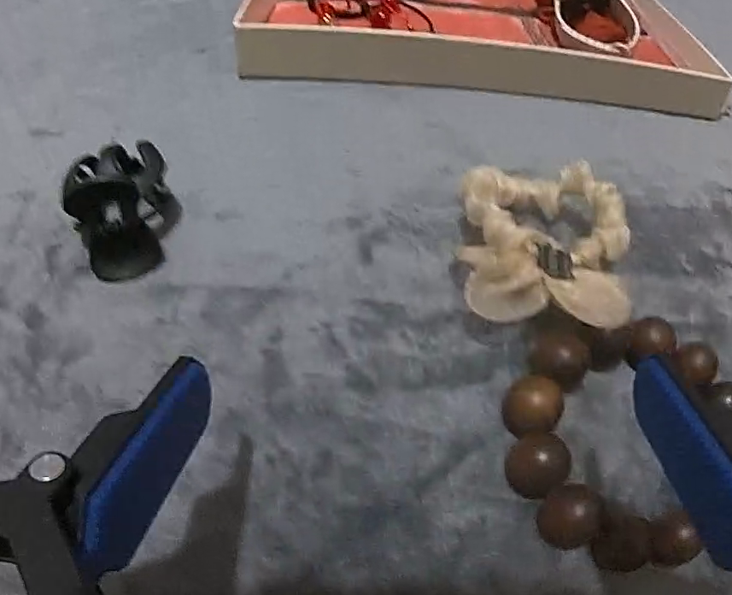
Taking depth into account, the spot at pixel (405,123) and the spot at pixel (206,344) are 16 centimeters apart.
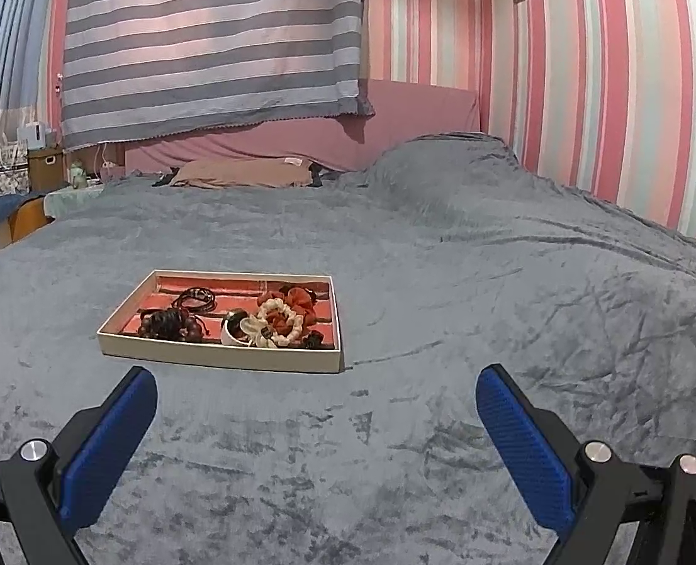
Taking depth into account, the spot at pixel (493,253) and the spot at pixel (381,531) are 62 centimeters apart.
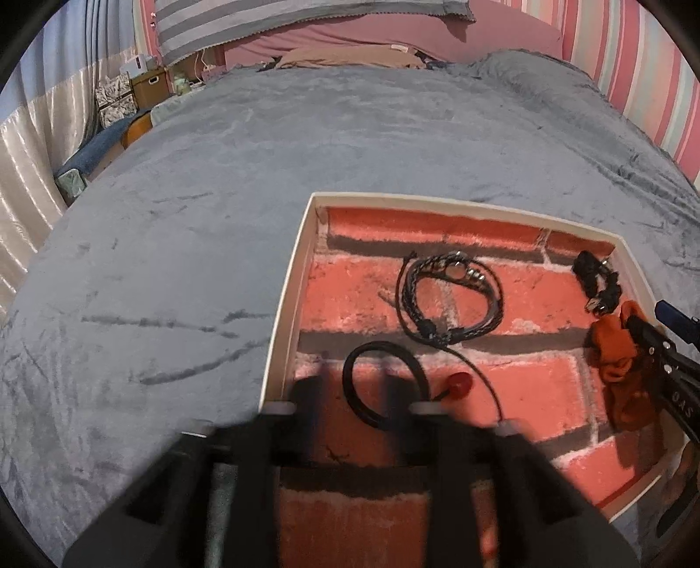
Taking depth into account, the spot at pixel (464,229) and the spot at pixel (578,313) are 13 centimeters apart.
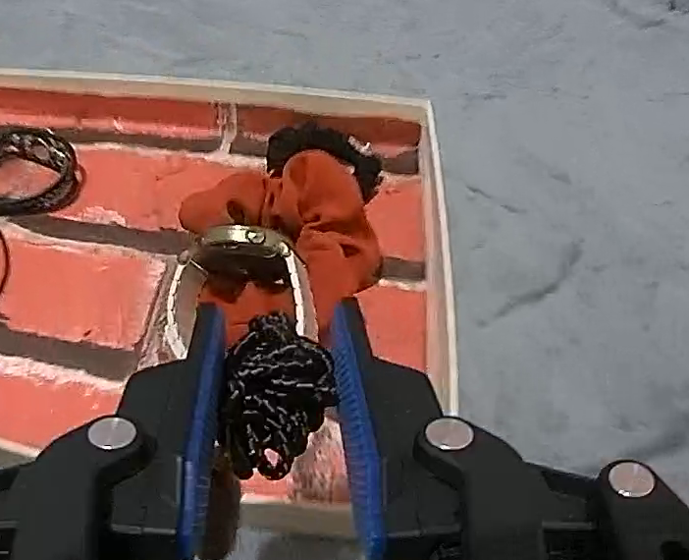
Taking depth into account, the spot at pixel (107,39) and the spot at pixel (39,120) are 12 centimeters apart.
